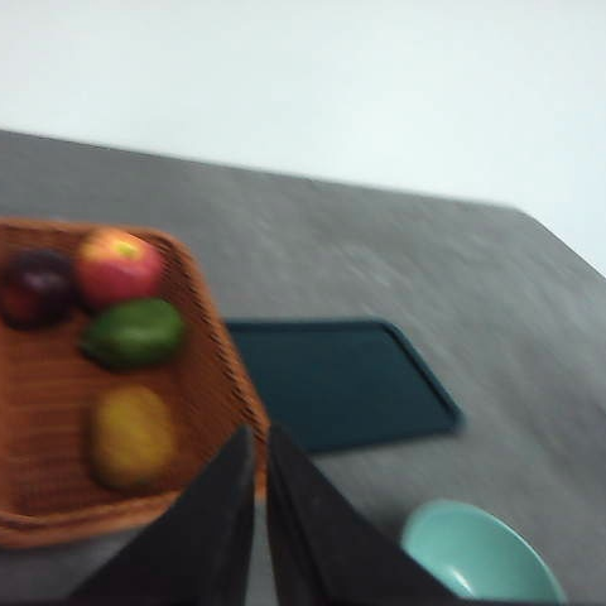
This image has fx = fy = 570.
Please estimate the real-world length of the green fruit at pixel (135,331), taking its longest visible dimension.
Around 8.2 centimetres
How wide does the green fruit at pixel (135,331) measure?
Around 5.3 centimetres
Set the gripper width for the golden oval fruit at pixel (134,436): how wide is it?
Around 5.7 centimetres
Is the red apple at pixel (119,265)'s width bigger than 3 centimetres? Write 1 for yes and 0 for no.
1
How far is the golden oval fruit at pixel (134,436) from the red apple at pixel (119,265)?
Around 15.6 centimetres
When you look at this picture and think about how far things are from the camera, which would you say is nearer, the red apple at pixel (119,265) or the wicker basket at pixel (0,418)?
The wicker basket
